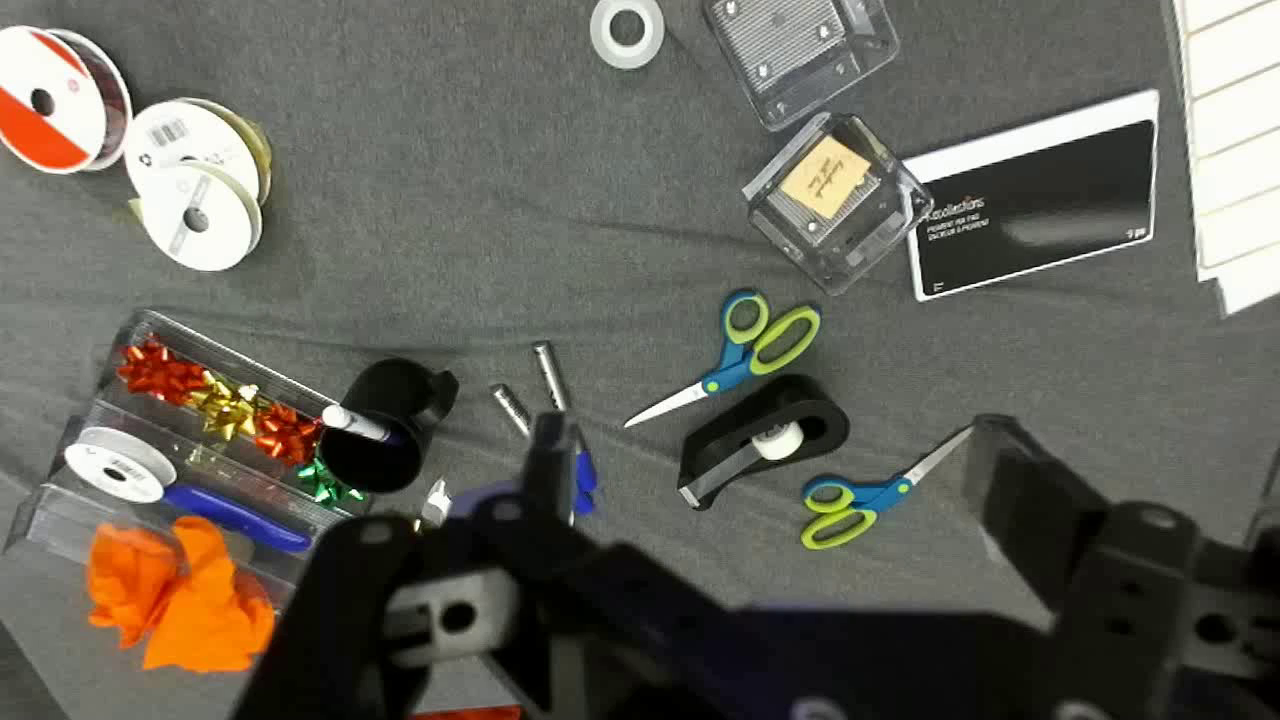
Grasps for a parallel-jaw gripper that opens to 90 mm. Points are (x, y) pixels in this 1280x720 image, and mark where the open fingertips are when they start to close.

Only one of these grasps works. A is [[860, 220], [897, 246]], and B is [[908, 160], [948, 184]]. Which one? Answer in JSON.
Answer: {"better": "A", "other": "misses"}

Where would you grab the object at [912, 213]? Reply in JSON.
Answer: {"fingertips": [[865, 203], [891, 263]]}

